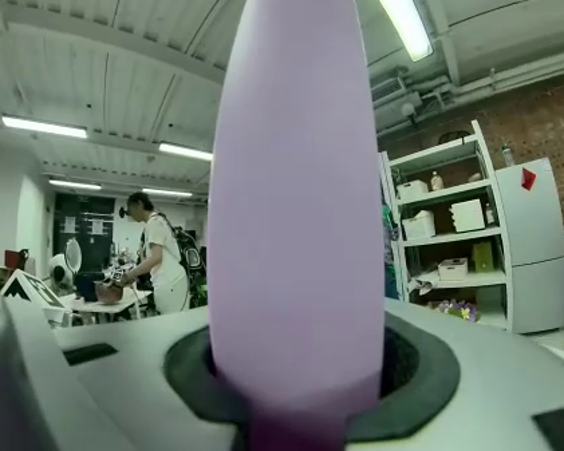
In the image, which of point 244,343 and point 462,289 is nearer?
point 244,343

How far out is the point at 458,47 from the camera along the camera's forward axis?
45.42 inches

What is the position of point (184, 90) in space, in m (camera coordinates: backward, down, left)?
(-2.061, -1.593, 1.262)

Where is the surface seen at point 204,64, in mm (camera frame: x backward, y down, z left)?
(-1659, -1608, 869)

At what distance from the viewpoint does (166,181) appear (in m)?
5.19

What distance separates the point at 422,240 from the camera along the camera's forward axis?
5.625 ft

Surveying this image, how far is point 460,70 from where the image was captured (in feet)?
4.77

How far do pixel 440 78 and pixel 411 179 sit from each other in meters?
1.38

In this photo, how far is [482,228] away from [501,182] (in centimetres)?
45.2

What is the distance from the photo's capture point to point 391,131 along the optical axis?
2479 millimetres

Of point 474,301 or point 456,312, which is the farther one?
point 474,301

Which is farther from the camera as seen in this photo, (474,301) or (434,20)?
(474,301)

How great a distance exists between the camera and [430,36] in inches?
42.64

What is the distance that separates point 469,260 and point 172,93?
415.0 cm

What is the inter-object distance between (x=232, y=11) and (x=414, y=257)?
3303 millimetres

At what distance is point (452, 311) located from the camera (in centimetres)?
45.0

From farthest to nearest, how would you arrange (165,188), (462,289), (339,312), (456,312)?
(165,188)
(462,289)
(456,312)
(339,312)

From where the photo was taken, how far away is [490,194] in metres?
1.42

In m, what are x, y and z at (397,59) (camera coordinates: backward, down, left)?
(-1.521, -1.801, -1.226)

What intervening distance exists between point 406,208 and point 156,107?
360.3 cm

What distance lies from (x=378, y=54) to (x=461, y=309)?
7.921 ft

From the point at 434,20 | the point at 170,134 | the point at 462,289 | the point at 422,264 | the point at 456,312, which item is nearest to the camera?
the point at 456,312

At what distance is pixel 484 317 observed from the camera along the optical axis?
4.506 feet
